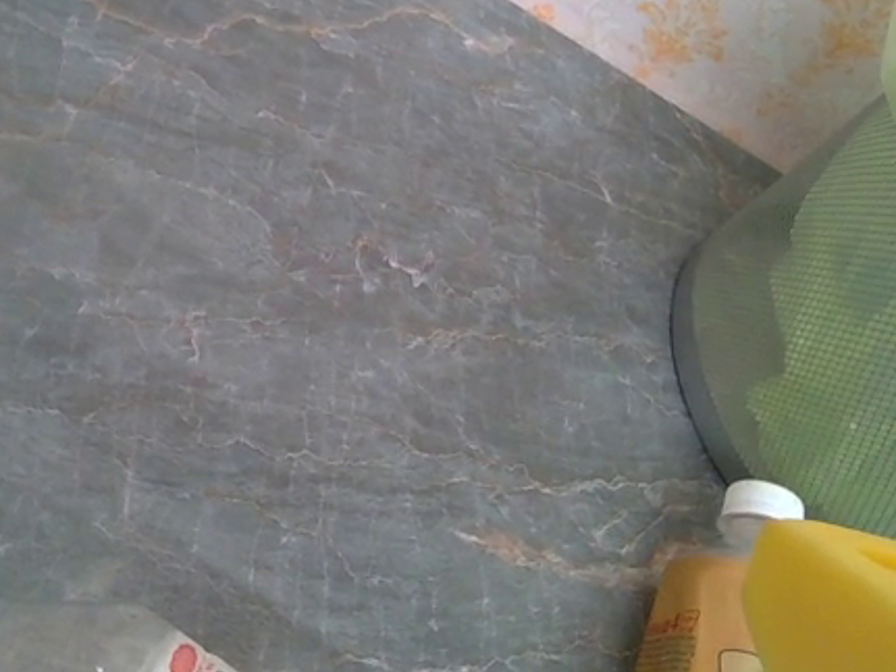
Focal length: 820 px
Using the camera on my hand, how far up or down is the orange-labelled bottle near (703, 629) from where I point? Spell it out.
down: eighteen centimetres
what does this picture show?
a grey marble-look surface with a green mesh object, a white-capped bottle and a yellow piece along the right side.
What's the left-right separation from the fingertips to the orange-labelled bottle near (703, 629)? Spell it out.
right: thirteen centimetres
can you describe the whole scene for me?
most of the view is a grey marble-patterned surface with pale and rusty veins, and it's mostly clear in the middle. on the right there's a green object with dark mesh, with a white-capped bottle and a bright yellow piece below it. a see-through item with a red mark pokes in at the bottom left, and a pale surface with an orange floral pattern shows at the top right.
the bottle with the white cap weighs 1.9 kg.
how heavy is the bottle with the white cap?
1.9 kg
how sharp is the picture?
it's a bit soft and grainy, with fine detail like the small print hard to make out.
